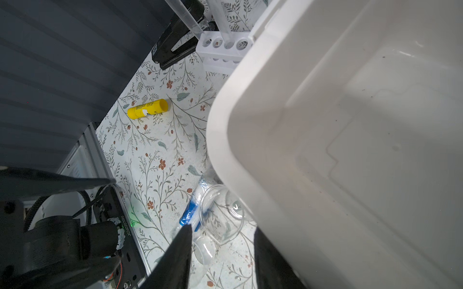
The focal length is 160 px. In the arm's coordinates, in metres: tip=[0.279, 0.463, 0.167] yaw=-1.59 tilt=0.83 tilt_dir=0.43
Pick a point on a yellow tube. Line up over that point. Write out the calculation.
Yellow tube: pixel (147, 108)
Going straight down, the gripper lands at: (267, 206)
Error right in the image ≈ -0.227 m
Error up in the image ≈ 0.173 m
Image right, in the arm's axes = (cos(yaw), sin(yaw)) = (cos(-1.59), sin(-1.59)) = (-0.019, -1.000)
Image up, in the arm's axes = (-sin(yaw), cos(yaw)) = (1.000, -0.019)
Move = error right × image right + error up × image up = -0.227 × (-0.019, -1.000) + 0.173 × (1.000, -0.019) = (0.177, 0.224) m
New position = tip + move = (0.279, 0.463) + (0.177, 0.224) = (0.456, 0.687) m
Length of the move = √(0.177² + 0.224²) = 0.285 m
Lined up already (within 0.02 m)? 0.285 ≥ 0.02, so no
